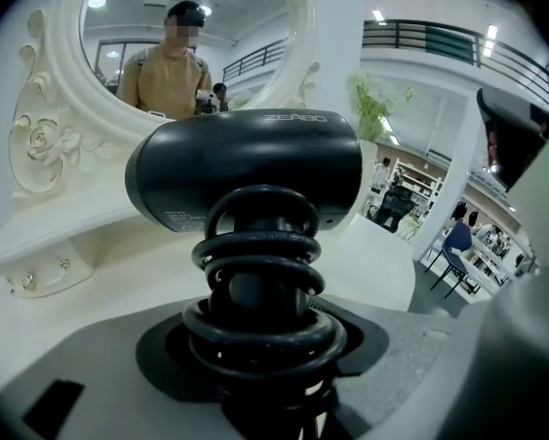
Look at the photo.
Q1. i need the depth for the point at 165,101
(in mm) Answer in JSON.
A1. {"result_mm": 178}

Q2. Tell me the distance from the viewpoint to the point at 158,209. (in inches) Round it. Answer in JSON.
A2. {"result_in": 3}

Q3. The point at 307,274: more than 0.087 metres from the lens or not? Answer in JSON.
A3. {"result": false}

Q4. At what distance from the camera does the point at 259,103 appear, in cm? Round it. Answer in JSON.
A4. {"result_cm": 28}

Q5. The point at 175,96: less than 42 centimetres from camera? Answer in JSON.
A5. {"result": true}

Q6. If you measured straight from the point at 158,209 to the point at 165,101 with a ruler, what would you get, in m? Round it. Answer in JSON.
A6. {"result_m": 0.26}

